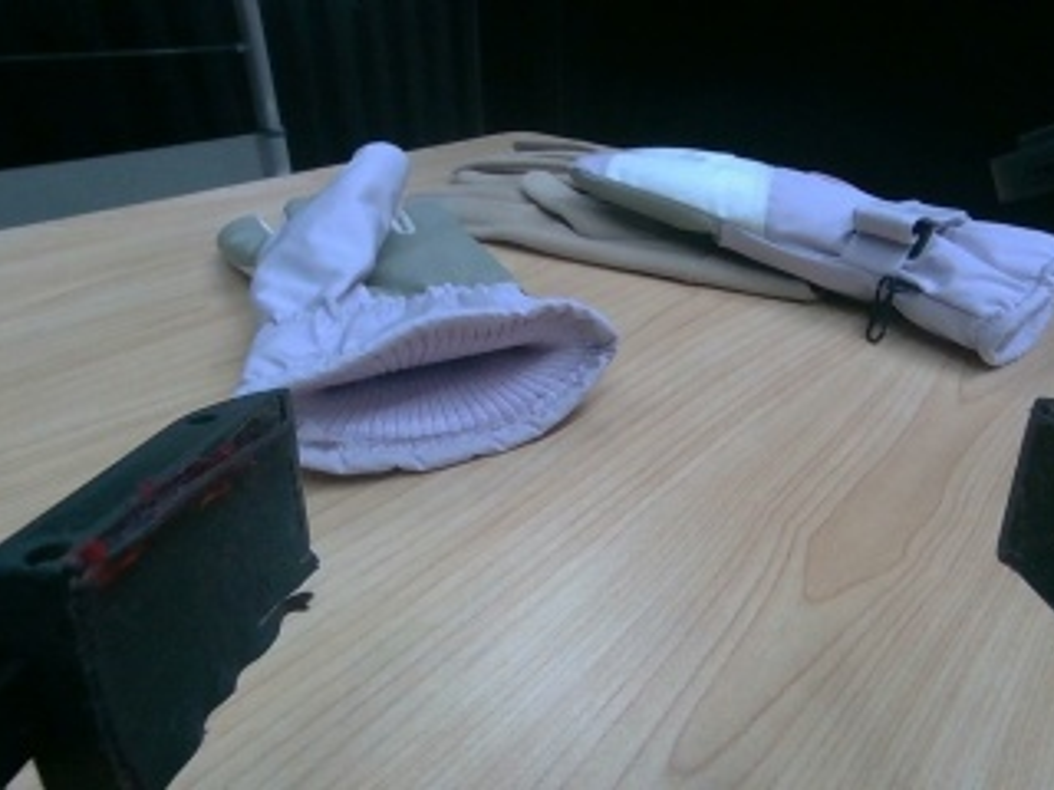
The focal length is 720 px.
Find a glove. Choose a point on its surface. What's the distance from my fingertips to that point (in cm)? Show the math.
Where the fingertips would meet: at (647, 442), depth ≈ 11.4 cm
Glove: at (973, 274), depth ≈ 28.1 cm
Forward = object depth - fingertip depth = 28.1 - 11.4 = 16.7 cm
Right of the fingertips ≈ 14.3 cm
Down from the fingertips ≈ -5.5 cm
Total distance = sqrt(forward^2 + right^2 + down^2) = sqrt(16.7^2 + 14.3^2 + (-5.5)^2) = 22.7 cm
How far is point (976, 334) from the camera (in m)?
0.276
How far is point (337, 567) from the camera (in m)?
0.183
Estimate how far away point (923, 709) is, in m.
0.151
